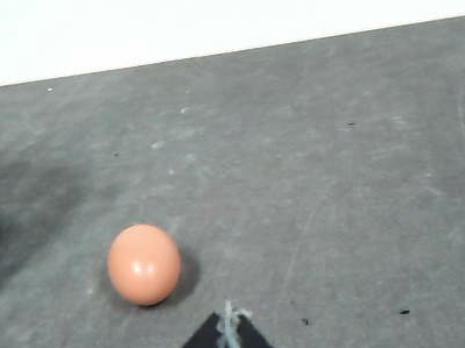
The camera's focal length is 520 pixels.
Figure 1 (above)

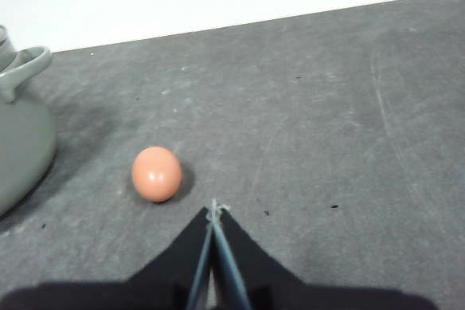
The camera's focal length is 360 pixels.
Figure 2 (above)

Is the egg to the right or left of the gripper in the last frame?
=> left
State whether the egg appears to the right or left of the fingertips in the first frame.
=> left
